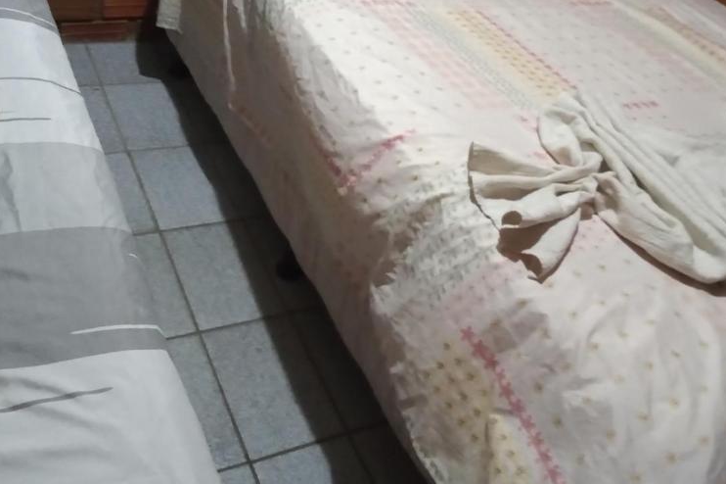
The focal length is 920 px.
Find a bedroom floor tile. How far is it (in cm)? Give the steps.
Pixel: (270, 386)
Opposite edges: (233, 325), (305, 443)
Size in the image = √((305 − 233)² + (443 − 325)²) = 138 px
Actual size ≈ 24.3 cm
Depth = focal length × actual size ÷ size in the image = 920 × 24.3 ÷ 138 = 162.0 cm
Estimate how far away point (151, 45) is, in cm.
231.0
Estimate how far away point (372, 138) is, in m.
1.445
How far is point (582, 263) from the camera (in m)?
1.286
